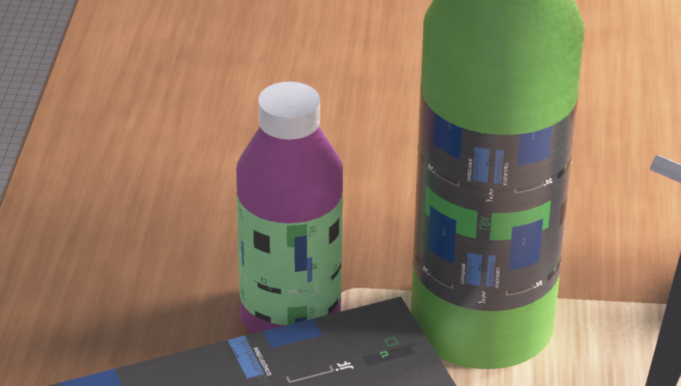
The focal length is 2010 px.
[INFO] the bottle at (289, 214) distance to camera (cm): 98.9
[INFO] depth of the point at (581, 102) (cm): 121.8
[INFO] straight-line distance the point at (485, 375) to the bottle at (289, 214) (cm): 13.5
